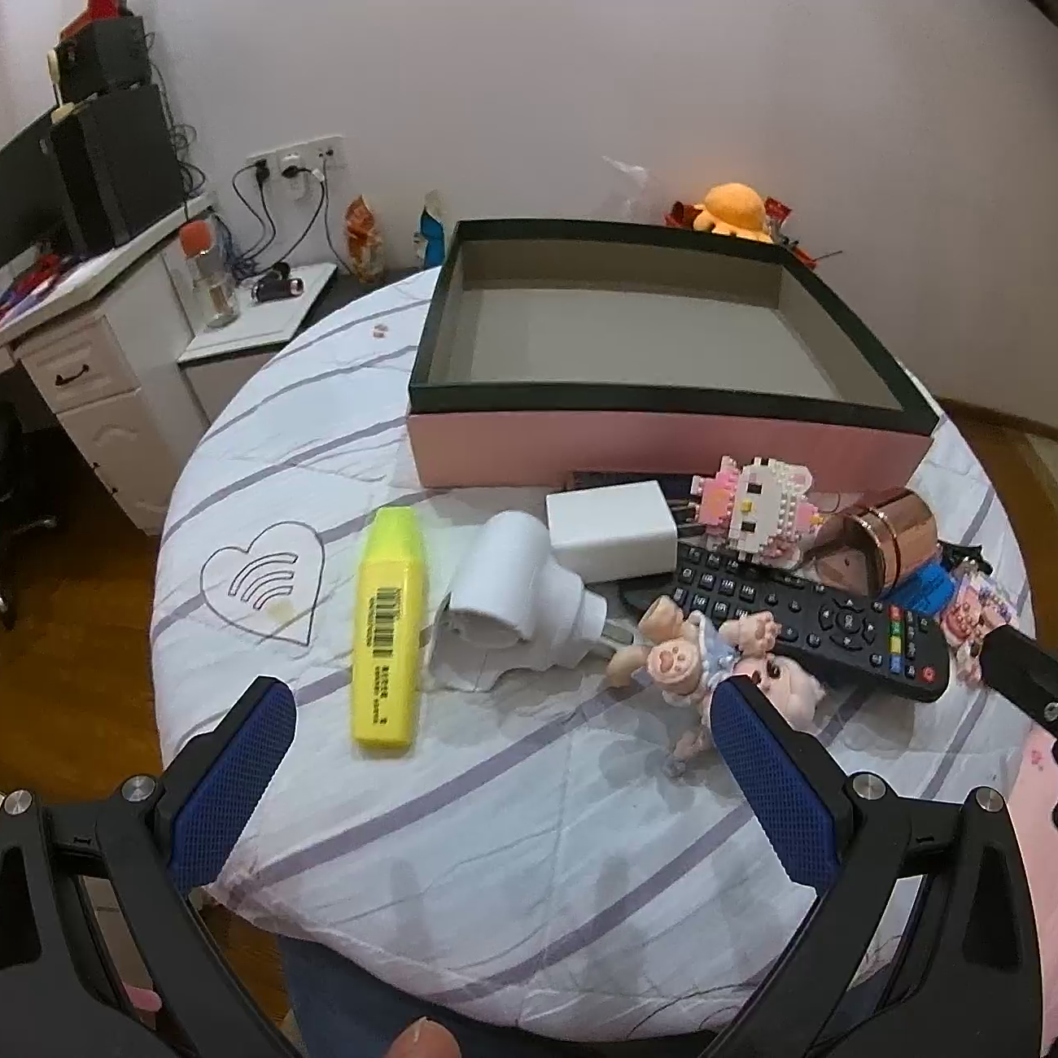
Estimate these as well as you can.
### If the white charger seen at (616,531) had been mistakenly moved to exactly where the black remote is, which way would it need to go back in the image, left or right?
Left.

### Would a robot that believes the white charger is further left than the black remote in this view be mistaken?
No.

